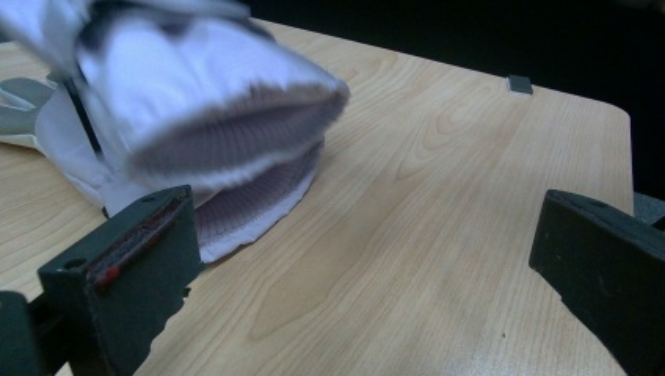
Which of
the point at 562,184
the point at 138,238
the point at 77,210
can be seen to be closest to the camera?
the point at 138,238

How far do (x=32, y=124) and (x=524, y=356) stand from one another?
295 mm

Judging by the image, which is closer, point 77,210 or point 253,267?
point 253,267

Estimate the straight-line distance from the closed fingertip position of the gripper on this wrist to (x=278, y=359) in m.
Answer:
0.064

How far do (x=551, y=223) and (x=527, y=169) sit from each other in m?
0.170

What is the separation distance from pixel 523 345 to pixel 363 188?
11.2 centimetres

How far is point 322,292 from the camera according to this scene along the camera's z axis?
148 mm

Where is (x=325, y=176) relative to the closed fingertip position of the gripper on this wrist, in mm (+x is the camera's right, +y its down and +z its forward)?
(-14, -15, 102)

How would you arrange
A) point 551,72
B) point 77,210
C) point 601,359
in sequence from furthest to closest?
1. point 551,72
2. point 77,210
3. point 601,359

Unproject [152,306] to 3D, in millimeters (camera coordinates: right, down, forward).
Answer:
(-37, 24, 70)

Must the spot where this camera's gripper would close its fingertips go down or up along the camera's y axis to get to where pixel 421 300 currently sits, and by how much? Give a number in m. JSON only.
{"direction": "down", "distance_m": 0.041}

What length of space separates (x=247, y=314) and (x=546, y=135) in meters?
0.262

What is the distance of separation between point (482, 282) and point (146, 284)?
0.461 feet

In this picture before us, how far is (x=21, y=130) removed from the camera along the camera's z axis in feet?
0.691

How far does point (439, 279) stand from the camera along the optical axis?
157mm

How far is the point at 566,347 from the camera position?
0.134 meters

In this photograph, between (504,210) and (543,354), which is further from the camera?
(504,210)

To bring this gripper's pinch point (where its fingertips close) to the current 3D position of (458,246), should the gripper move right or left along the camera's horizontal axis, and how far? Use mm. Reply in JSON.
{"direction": "right", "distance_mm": 55}

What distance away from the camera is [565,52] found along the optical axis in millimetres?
354

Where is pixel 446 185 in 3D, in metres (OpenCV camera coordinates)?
(0.071, -0.002, 0.214)

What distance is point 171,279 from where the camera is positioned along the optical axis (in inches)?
3.03

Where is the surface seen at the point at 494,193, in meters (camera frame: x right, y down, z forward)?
(0.100, 0.003, 0.209)

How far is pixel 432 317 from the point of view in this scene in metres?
0.141

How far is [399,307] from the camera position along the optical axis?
14.4 centimetres

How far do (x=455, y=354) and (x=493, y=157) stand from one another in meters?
0.158

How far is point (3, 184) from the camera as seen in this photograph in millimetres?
194

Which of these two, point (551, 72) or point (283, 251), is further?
point (551, 72)
